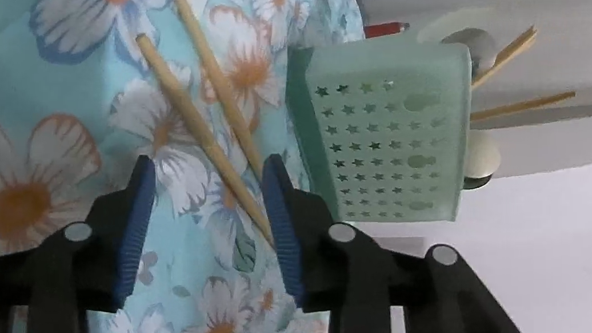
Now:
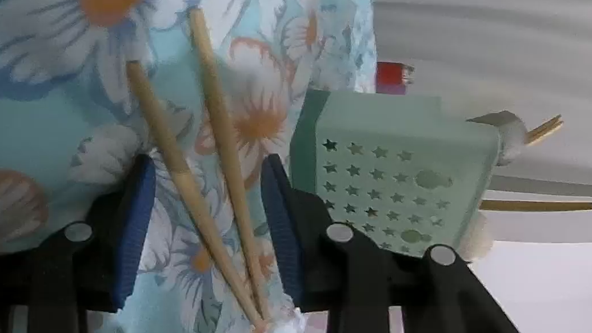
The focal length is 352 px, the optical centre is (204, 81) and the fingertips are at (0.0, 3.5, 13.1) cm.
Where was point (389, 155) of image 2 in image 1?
[374, 88]
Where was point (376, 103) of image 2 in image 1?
[356, 47]
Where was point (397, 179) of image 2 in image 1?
[388, 109]
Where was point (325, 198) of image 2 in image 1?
[331, 144]
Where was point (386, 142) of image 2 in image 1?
[369, 77]
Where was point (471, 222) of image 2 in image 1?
[467, 136]
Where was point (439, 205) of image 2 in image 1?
[433, 124]
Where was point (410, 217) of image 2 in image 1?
[410, 142]
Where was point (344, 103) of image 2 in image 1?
[327, 53]
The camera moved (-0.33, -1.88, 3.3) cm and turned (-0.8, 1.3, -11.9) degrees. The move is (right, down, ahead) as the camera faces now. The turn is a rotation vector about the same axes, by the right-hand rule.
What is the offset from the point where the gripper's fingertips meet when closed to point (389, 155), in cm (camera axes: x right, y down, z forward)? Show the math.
Match in image 1: (374, 88)
Lens distortion: too large to triangulate
Depth: about 18.4 cm
Right of the camera: about 11.0 cm
Down from the camera: about 4.4 cm
Offset = (right, down, depth) - fingertips = (11.0, 4.4, 18.4) - (0.0, 3.5, 13.1) = (11.0, 0.9, 5.3) cm
Would closing now pinch that exact spot? no
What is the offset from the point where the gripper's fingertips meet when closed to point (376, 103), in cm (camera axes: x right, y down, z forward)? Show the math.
Match in image 1: (356, 47)
Lens distortion: noticeable, but triangulation still works here
With the camera's turn undone = (356, 47) rotated by (0.8, -1.3, 11.9) degrees = (351, 73)
Parallax in y = 73 - 103 = -30 px
Pixels from centre = 73 - 81 = -8 px
Depth = (focal length * move down - pixels from centre * move ahead) / parallax = (352 * (-1.88) - (-8) * 3.3) / (-30) = (-661.76 - (-26.4)) / (-30) = -635.36 / (-30) = 21.2 cm
Right of the camera: about 11.4 cm
Down from the camera: about 1.5 cm
Offset = (right, down, depth) - fingertips = (11.4, 1.5, 21.2) - (0.0, 3.5, 13.1) = (11.4, -2.0, 8.1) cm
Would closing now pinch that exact spot? no
